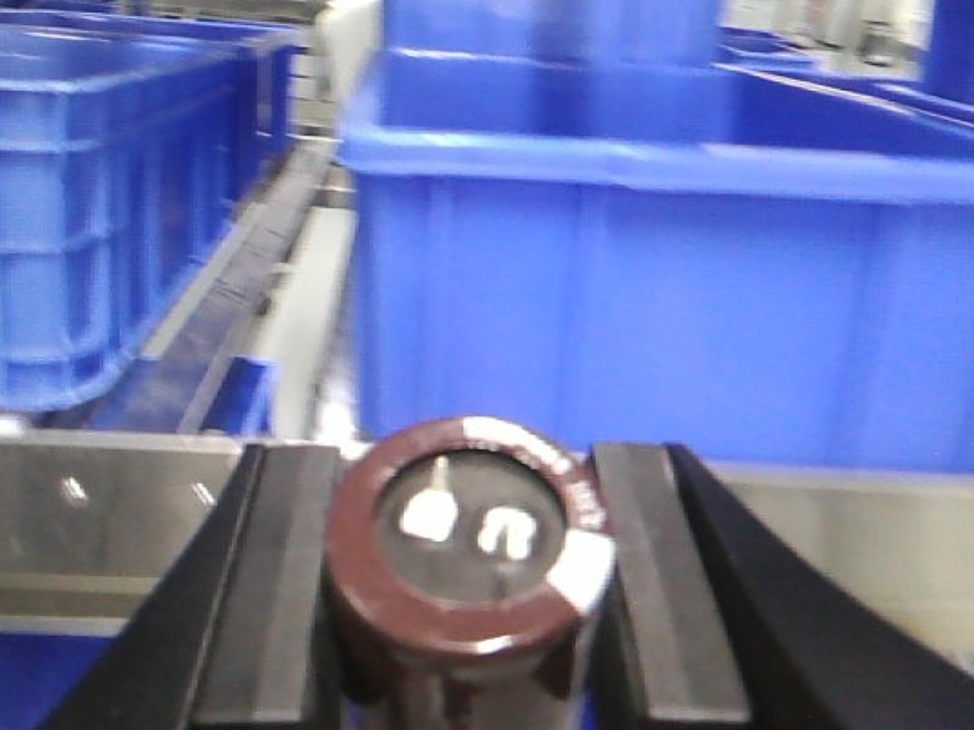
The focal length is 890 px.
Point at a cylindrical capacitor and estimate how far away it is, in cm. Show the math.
Location: (469, 544)
Endpoints: (330, 573), (611, 573)
Size in the image = 611 - 330 = 281 px
True size ~ 2.8 cm
Distance from the camera = focal length * true size / size in the image = 890 * 2.8 / 281 = 8.9 cm
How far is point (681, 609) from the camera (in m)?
0.09
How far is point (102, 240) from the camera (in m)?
0.46
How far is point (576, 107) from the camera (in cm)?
87.7
